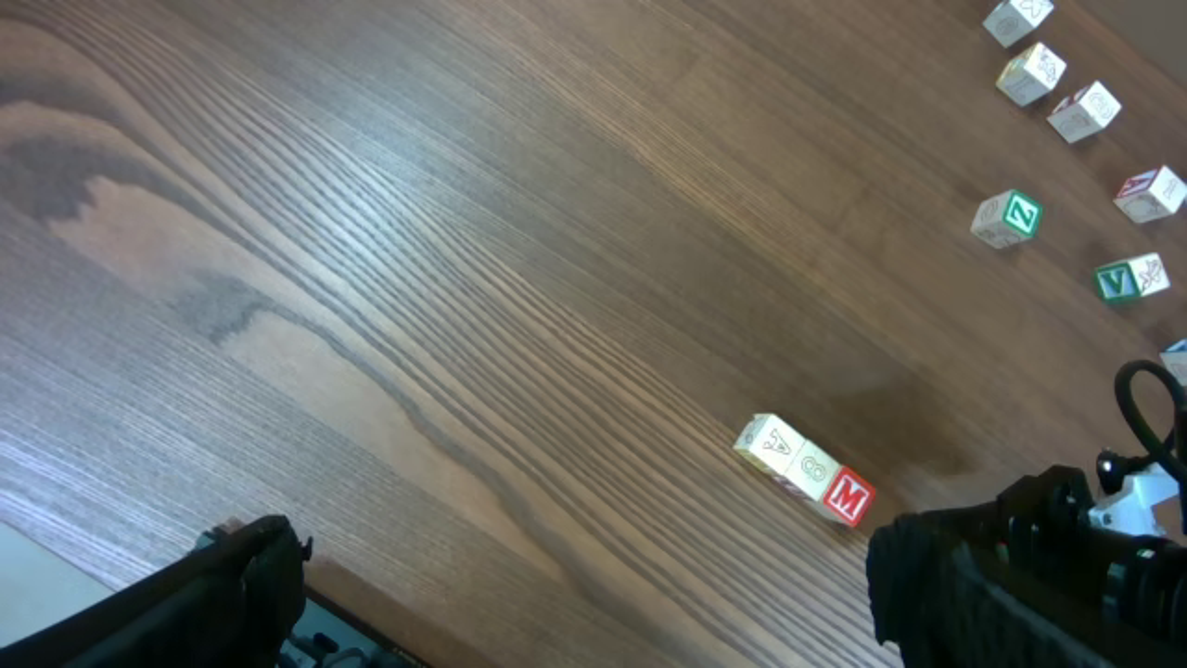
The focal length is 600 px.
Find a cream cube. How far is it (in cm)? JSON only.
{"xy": [1152, 193], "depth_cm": 48.7}
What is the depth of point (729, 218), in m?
0.443
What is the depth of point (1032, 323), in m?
0.480
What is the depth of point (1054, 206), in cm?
50.1
